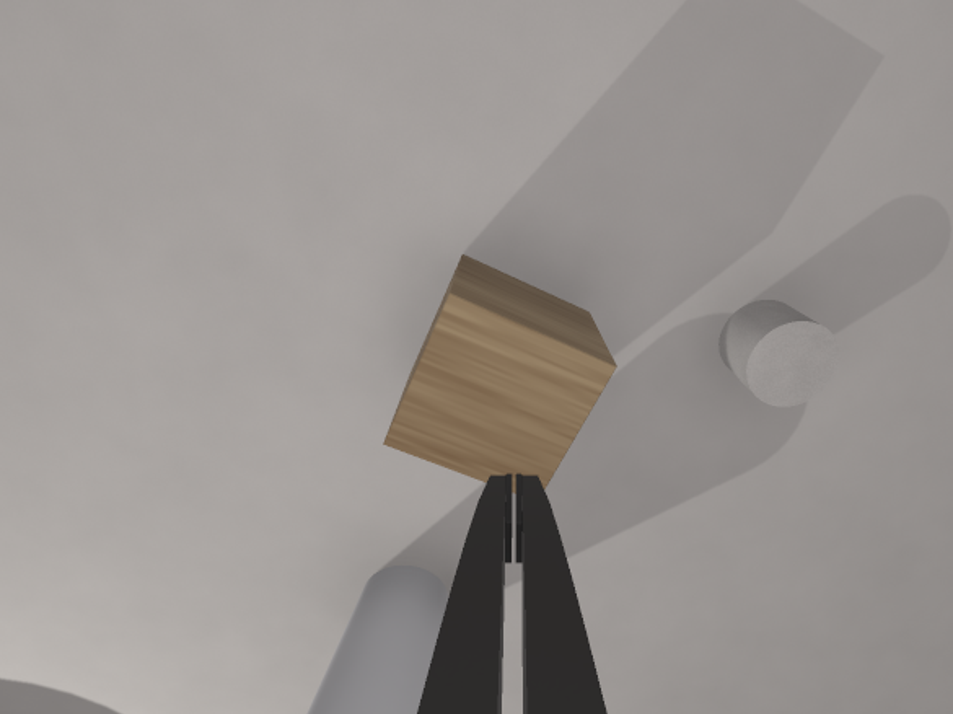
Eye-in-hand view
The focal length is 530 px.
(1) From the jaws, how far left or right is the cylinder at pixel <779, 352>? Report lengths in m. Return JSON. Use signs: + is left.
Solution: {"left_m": -0.103}
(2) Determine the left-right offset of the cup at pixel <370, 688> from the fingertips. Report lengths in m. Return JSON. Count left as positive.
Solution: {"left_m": 0.056}
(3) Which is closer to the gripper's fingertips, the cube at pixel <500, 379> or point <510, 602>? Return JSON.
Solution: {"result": "cube at pixel <500, 379>"}
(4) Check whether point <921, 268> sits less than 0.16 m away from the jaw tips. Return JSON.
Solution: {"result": false}
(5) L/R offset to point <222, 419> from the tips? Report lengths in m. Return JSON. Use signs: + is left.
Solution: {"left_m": 0.133}
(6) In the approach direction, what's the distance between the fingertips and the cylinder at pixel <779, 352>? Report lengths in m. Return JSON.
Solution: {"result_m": 0.082}
